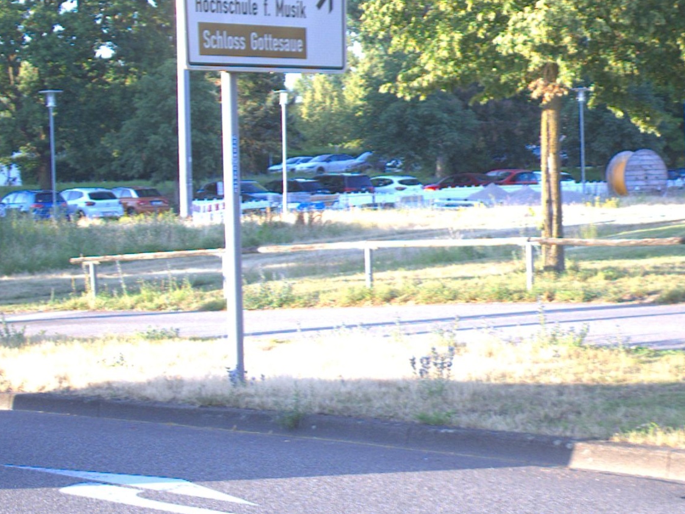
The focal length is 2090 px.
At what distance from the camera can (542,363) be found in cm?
1655

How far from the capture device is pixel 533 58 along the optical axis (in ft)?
83.8

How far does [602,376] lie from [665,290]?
733 centimetres

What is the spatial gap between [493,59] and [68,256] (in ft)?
55.4

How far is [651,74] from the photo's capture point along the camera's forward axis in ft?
81.7

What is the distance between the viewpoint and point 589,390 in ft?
48.4

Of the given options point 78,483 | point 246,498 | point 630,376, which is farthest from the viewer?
point 630,376

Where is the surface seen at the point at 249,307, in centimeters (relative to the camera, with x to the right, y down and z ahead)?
(-113, 61, 2557)

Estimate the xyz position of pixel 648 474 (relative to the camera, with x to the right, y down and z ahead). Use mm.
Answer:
(1629, 1154, 11118)

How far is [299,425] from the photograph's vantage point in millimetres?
13242

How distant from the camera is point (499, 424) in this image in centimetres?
1243

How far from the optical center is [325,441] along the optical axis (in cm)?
1285

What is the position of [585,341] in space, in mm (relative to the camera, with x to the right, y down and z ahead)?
(2013, 693, 17260)

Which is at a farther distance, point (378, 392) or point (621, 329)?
point (621, 329)

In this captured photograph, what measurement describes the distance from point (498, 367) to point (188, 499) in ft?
19.8

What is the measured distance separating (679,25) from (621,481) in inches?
580

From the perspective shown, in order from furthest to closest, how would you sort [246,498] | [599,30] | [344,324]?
[599,30] > [344,324] > [246,498]

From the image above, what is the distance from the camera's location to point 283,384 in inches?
575

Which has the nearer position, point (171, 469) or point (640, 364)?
point (171, 469)

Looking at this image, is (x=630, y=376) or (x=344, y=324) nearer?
(x=630, y=376)

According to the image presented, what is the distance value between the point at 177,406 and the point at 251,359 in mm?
3188

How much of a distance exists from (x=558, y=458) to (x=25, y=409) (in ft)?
16.1

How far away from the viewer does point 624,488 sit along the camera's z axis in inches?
420
